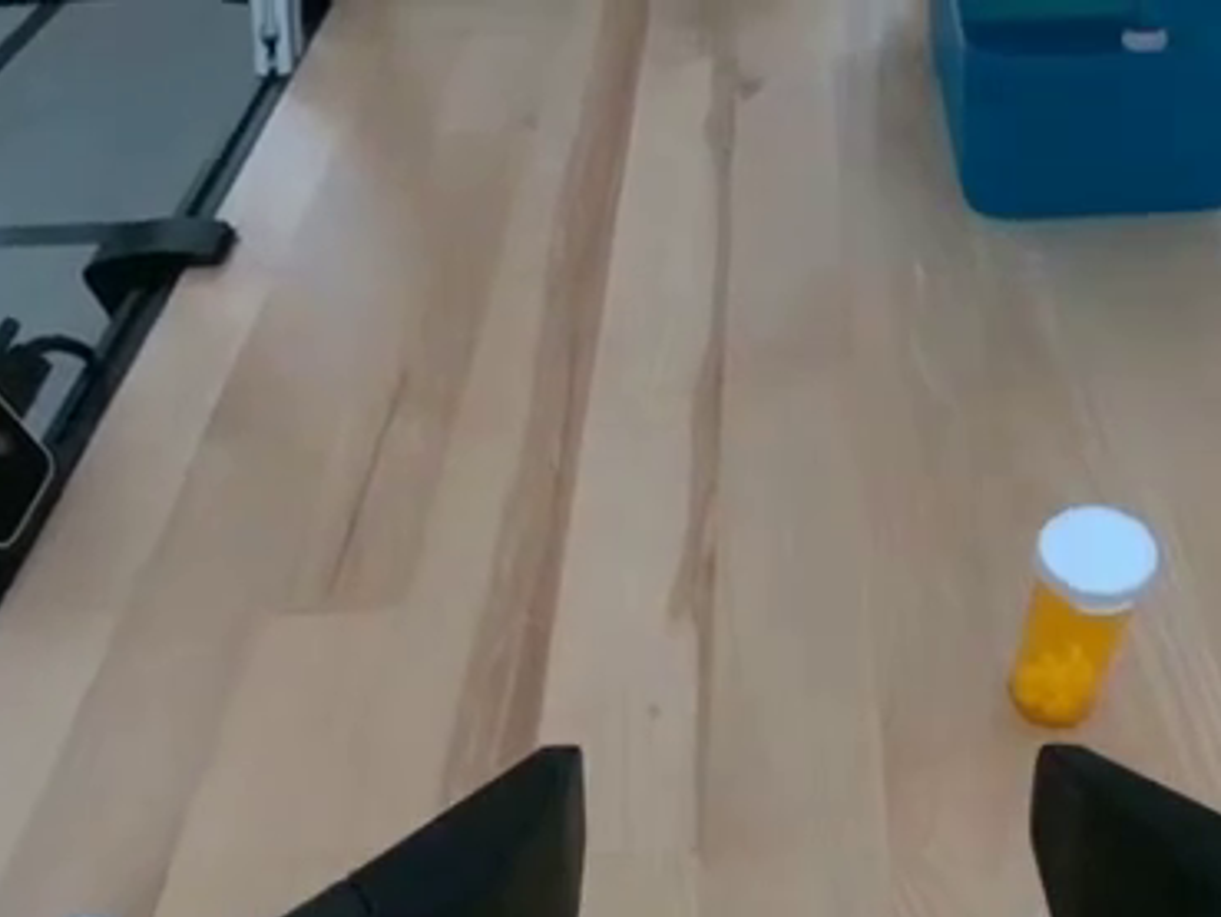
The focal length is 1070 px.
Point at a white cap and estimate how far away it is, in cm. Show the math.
Position in the image: (1100, 557)
Edge pixels: (1037, 559), (1156, 559)
Span in the image = 1156 - 1037 = 119 px
Real span ≈ 2.6 cm
Distance = focal length · real span / span in the image = 1070 · 2.6 / 119 = 23.4 cm
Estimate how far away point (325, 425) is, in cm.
37.9
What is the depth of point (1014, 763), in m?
0.277
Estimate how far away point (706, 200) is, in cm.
44.6
